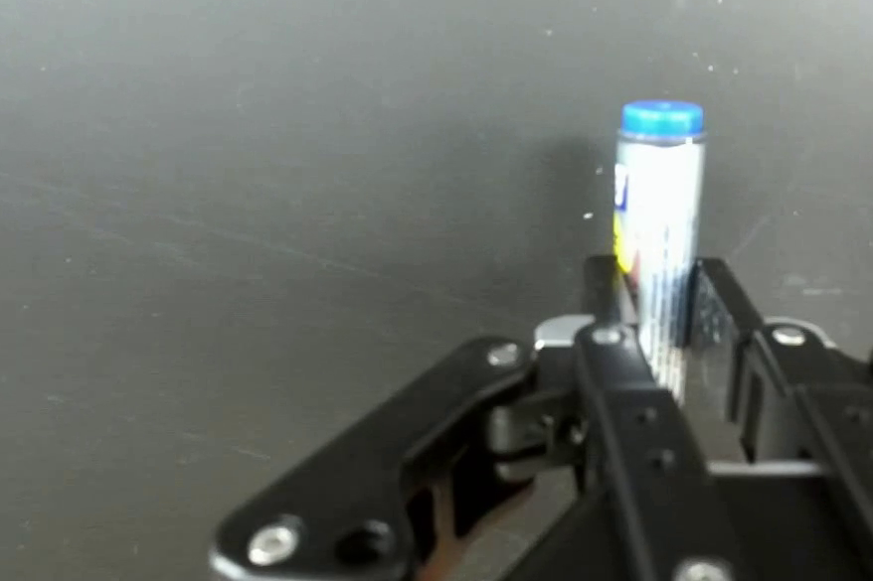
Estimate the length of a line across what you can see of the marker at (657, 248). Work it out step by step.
True span ≈ 1.8 cm
Edges: (614, 245), (695, 252)
Span in the image = sqrt((695 - 614)^2 + (252 - 245)^2) = 81 px
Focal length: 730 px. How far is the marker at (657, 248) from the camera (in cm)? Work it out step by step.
Depth = focal length * true span / span in the image = 730 * 1.8 / 81 = 16.2 cm
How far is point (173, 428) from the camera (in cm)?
21.6
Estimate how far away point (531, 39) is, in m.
0.195
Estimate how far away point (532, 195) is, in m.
0.205
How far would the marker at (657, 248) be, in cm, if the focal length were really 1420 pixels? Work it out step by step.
Depth = focal length * true span / span in the image = 1420 * 1.8 / 81 = 31.6 cm
